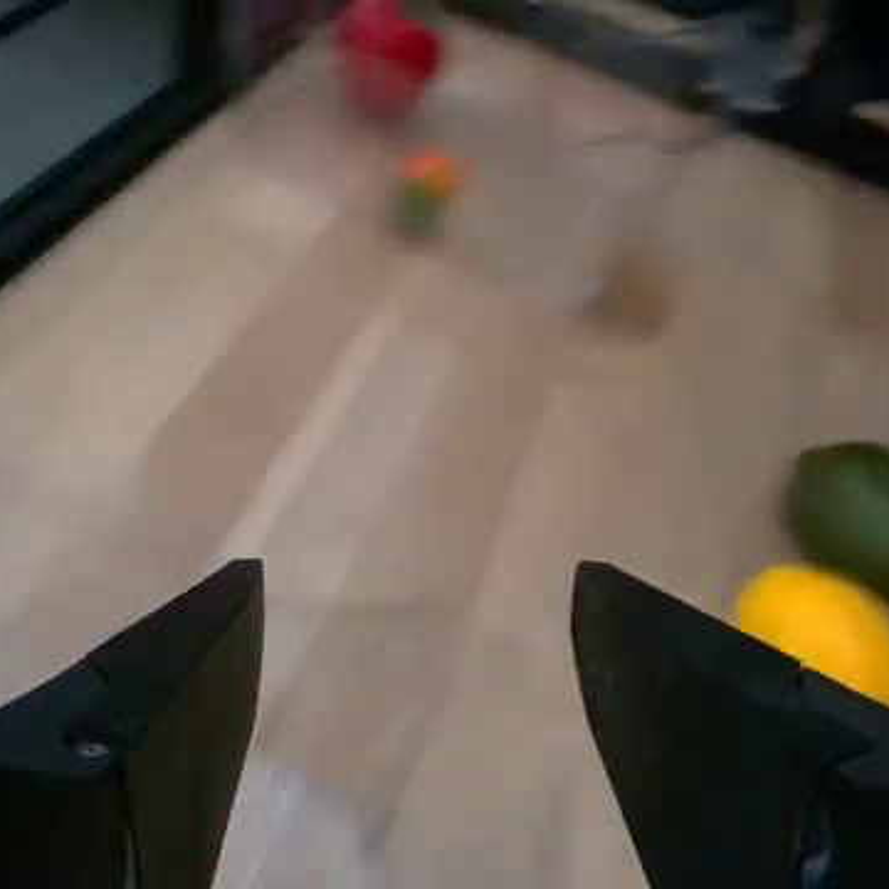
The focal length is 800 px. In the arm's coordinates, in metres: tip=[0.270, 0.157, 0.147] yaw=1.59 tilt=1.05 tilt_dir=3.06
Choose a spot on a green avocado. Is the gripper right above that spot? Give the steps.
Green avocado: pixel (870, 519)
Spot straight below the gripper: (291, 873)
Offset right in the image ≈ 0.227 m
Offset up in the image ≈ 0.131 m
Image right, in the arm's axes = (cos(yaw), sin(yaw)) = (cos(1.59), sin(1.59)) = (-0.019, 1.000)
Image up, in the arm's axes = (-sin(yaw), cos(yaw)) = (-1.000, -0.019)
Move = offset right × image right + offset up × image up = 0.227 × (-0.019, 1.000) + 0.131 × (-1.000, -0.019) = (-0.135, 0.225) m
Target = tip + move = (0.270, 0.157) + (-0.135, 0.225) = (0.135, 0.382) m
Length of the move = √((-0.135)² + 0.225²) = 0.262 m
Lined up (within 0.02 m)? 0.262 ≥ 0.02, so no
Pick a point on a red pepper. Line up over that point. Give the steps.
Red pepper: pixel (391, 50)
Spot straight below the gripper: (291, 873)
Offset right in the image ≈ 0.033 m
Offset up in the image ≈ 0.428 m
Image right, in the arm's axes = (cos(yaw), sin(yaw)) = (cos(1.59), sin(1.59)) = (-0.019, 1.000)
Image up, in the arm's axes = (-sin(yaw), cos(yaw)) = (-1.000, -0.019)
Move = offset right × image right + offset up × image up = 0.033 × (-0.019, 1.000) + 0.428 × (-1.000, -0.019) = (-0.429, 0.025) m
Target = tip + move = (0.270, 0.157) + (-0.429, 0.025) = (-0.159, 0.182) m
Length of the move = √((-0.429)² + 0.025²) = 0.430 m
Lined up to begin with (within 0.02 m)? 0.430 ≥ 0.02, so no
